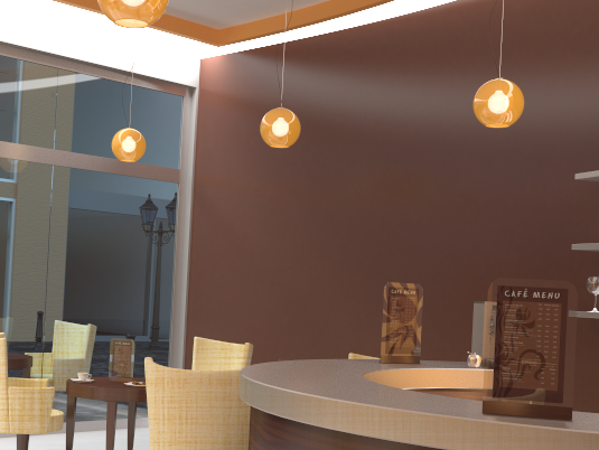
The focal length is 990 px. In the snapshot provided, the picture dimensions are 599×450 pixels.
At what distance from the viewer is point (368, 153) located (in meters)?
8.65

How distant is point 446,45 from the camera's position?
319 inches

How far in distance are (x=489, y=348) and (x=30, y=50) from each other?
686cm

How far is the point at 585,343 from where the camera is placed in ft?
21.7

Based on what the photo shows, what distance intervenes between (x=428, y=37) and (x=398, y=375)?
4199mm

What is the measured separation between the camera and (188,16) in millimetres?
9472

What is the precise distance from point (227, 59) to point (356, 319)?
3121mm

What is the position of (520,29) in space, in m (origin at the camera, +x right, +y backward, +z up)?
(1.59, -7.46, 1.41)

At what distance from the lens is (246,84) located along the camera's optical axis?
9.84 meters

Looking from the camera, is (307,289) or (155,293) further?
(155,293)

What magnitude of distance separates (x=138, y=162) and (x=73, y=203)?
883mm

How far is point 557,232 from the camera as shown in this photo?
6.96 meters

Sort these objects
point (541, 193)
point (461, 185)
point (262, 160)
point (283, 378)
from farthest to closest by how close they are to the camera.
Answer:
point (262, 160) → point (461, 185) → point (541, 193) → point (283, 378)

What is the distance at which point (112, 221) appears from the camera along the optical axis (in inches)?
377

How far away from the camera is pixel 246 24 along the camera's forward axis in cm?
965

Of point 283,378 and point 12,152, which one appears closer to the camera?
point 283,378

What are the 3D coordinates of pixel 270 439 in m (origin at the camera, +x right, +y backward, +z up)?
(-0.11, -3.63, -0.79)

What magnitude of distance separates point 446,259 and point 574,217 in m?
1.31

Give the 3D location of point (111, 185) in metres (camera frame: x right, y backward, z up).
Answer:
(-1.83, -9.57, 0.39)

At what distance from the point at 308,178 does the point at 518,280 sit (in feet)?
20.2

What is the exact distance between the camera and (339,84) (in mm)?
8985

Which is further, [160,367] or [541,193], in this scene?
[541,193]

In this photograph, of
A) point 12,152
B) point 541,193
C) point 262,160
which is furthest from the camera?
point 262,160
